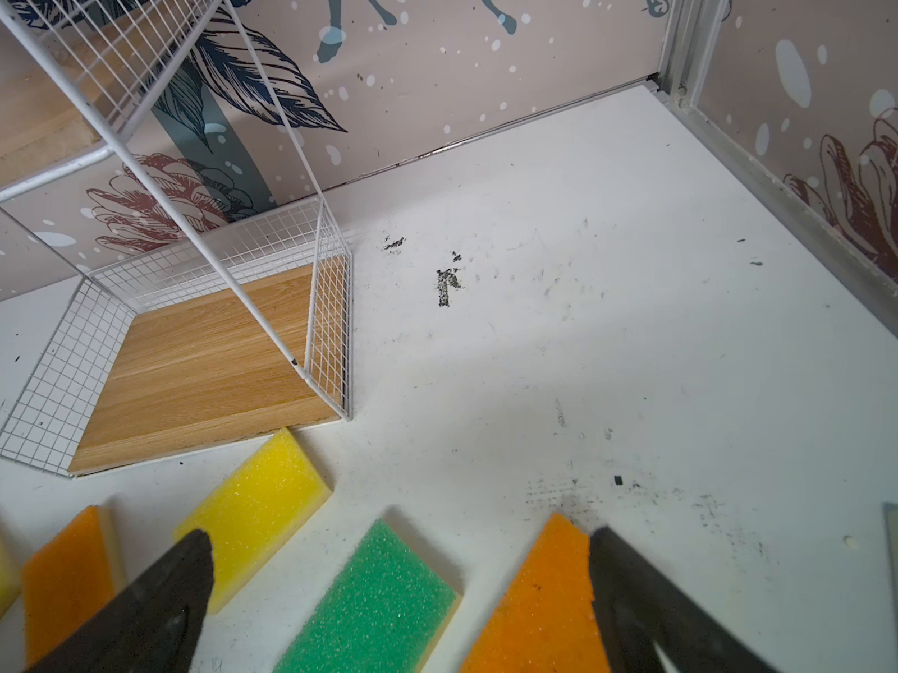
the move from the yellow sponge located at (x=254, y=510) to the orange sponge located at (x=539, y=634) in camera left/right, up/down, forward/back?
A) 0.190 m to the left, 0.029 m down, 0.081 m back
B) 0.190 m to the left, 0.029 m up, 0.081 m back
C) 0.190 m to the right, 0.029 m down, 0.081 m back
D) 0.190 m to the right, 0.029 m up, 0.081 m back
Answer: C
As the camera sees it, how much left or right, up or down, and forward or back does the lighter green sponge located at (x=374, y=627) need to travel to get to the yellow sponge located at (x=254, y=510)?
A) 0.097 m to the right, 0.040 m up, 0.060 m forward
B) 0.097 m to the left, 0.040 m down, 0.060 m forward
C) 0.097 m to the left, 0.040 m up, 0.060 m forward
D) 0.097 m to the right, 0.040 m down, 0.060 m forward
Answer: C
